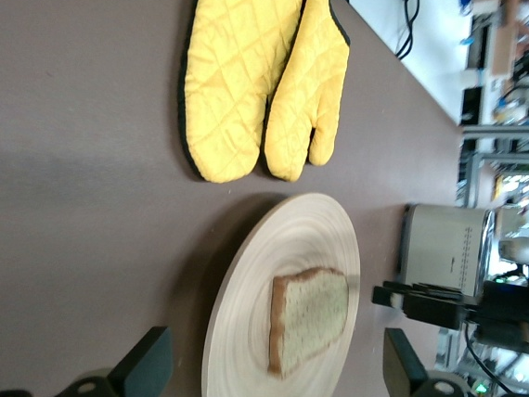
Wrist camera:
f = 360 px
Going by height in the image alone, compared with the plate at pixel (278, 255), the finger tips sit lower.
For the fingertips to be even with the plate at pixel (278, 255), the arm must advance 9 inches.
